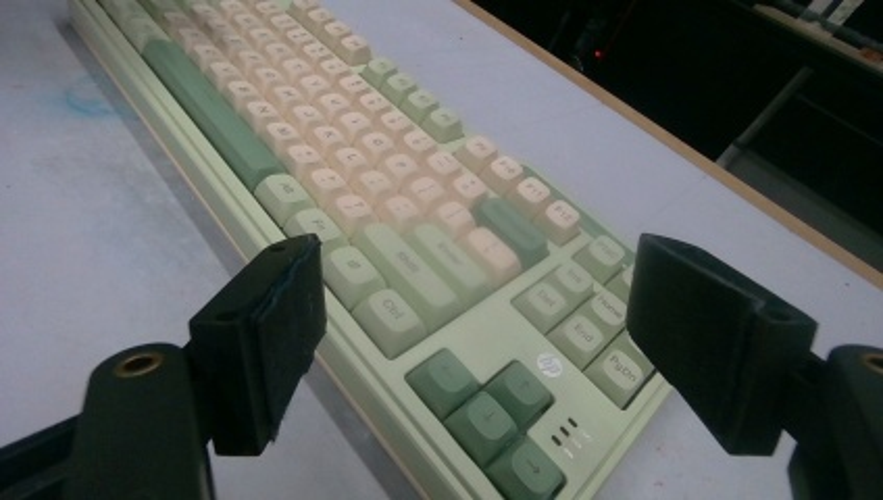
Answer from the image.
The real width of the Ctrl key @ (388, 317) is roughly 1.7 cm.
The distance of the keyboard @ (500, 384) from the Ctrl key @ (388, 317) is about 4.4 cm.
